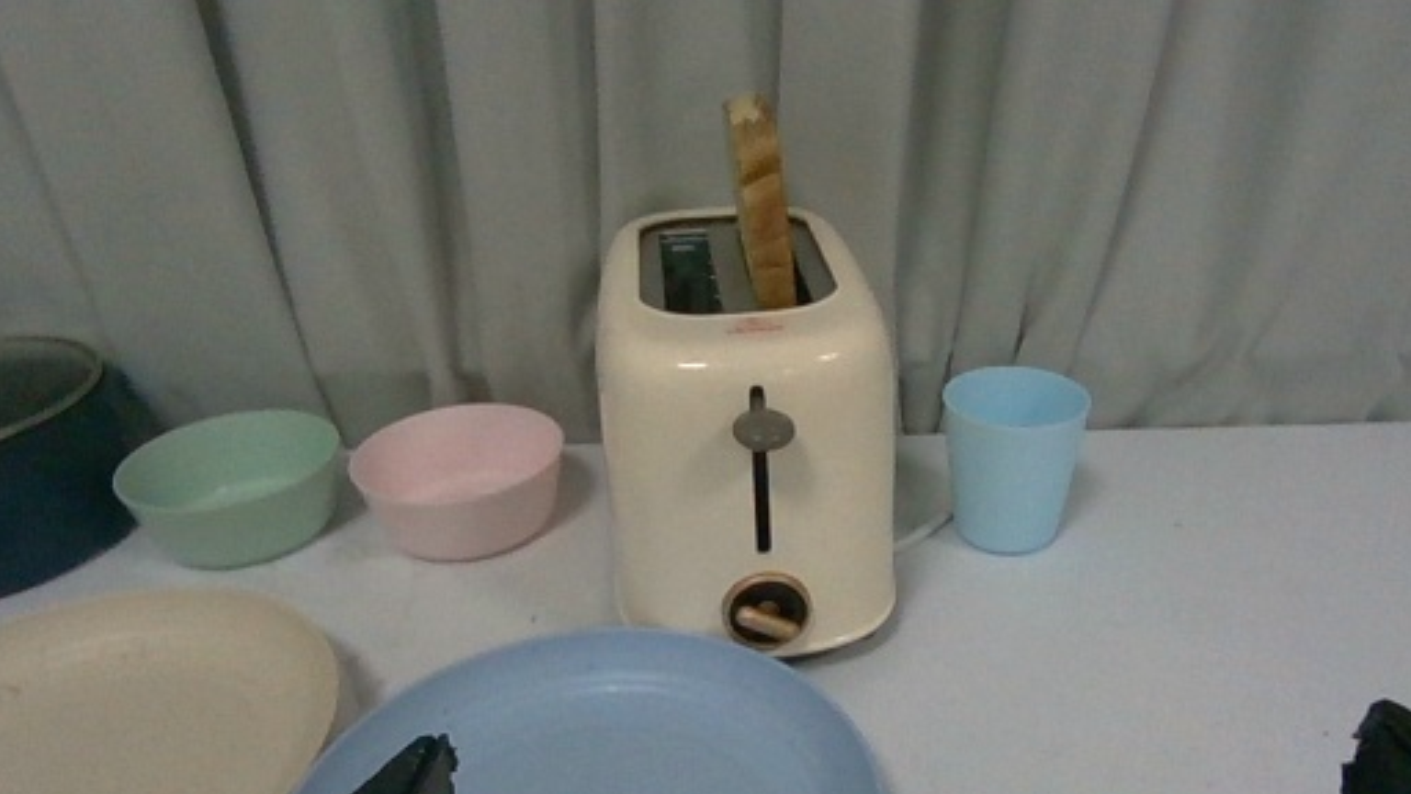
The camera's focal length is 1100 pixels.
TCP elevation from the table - 0.253 m.
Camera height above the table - 0.323 m.
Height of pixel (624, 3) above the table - 0.261 m.
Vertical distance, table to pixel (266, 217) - 0.152 m.
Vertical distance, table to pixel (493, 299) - 0.107 m.
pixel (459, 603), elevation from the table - 0.000 m.
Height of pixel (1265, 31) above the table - 0.244 m.
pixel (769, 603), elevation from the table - 0.045 m.
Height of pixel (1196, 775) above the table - 0.000 m.
